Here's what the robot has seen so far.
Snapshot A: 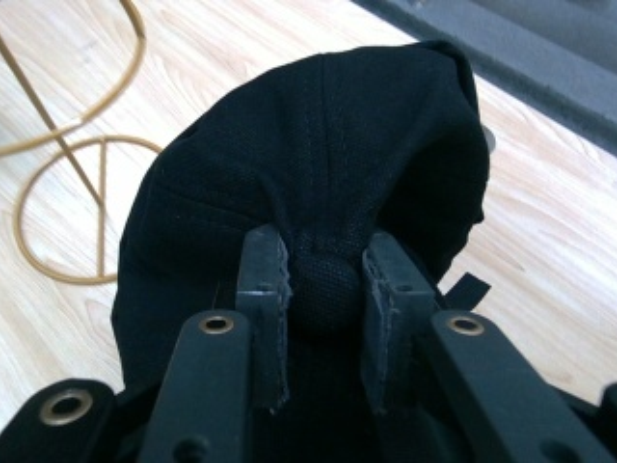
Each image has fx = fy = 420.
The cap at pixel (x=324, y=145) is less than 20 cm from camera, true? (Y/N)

Y

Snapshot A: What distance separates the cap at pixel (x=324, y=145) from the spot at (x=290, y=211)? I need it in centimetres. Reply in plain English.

My estimate is 2.0 cm.

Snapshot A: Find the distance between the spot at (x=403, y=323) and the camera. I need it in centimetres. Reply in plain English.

8.0 cm or so.

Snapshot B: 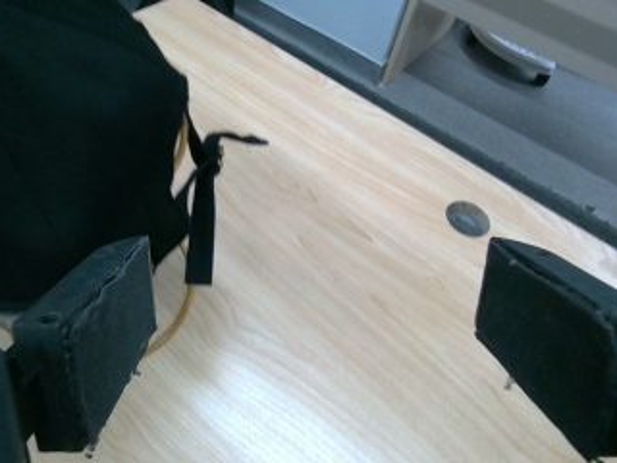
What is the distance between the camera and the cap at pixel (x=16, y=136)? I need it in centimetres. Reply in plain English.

14.9 cm from the camera.

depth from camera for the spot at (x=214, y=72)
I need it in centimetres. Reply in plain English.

It's roughly 55.2 cm from the lens.

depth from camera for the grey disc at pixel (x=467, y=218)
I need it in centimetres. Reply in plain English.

About 47.5 cm.

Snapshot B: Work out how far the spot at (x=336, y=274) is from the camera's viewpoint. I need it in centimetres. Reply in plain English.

Roughly 40.3 cm from the viewpoint.

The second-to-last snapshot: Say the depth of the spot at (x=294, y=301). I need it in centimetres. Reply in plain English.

9.4 cm.

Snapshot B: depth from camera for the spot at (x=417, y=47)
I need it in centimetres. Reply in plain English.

Roughly 170.0 cm.

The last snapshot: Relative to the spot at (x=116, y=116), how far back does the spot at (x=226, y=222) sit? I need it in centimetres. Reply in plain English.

Just about 24.4 cm.

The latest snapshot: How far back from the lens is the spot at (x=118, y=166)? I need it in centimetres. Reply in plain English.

The camera is 17.7 cm from the spot at (x=118, y=166).

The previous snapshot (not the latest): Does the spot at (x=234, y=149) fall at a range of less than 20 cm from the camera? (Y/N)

Y

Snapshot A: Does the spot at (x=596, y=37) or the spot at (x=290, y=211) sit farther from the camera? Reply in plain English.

The spot at (x=596, y=37) is more distant.

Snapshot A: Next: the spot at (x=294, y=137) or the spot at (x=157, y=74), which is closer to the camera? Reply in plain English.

The spot at (x=294, y=137).

